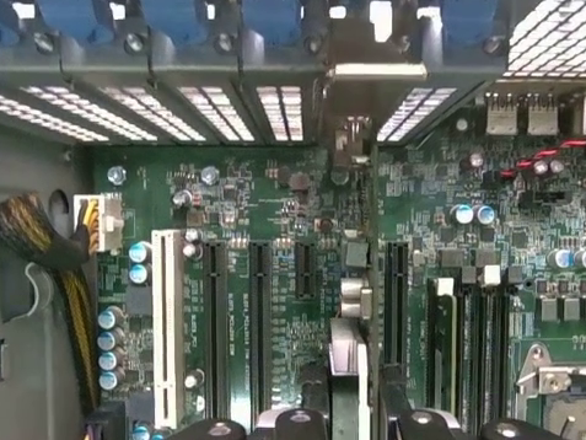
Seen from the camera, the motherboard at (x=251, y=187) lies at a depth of 22.2 cm.
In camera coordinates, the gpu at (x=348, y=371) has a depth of 13.7 cm.
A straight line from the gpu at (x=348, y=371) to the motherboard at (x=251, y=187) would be 10.8 cm long.
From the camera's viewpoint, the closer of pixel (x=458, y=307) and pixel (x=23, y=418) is pixel (x=23, y=418).
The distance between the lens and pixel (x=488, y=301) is 21.3 cm.
